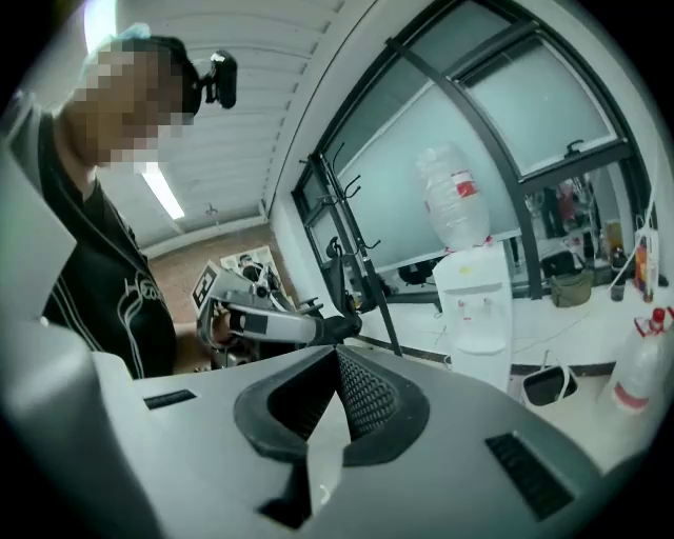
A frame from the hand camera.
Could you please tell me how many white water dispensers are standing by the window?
Just one.

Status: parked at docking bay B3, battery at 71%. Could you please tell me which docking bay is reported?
Docking bay B3.

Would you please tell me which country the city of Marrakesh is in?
Marrakesh is in Morocco.

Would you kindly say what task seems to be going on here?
Someone wearing a head-mounted device appears to be handling or operating gripper equipment.

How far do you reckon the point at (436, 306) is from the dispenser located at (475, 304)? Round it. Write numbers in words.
two feet

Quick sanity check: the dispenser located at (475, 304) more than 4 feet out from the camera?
no

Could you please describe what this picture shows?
It is a fisheye view over a grey gripper with black textured jaws, showing a person in a dark top at the left, another gripper-like device, a coat stand, and a white water dispenser in front of dark-framed windows.

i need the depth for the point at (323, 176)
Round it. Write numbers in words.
seven feet

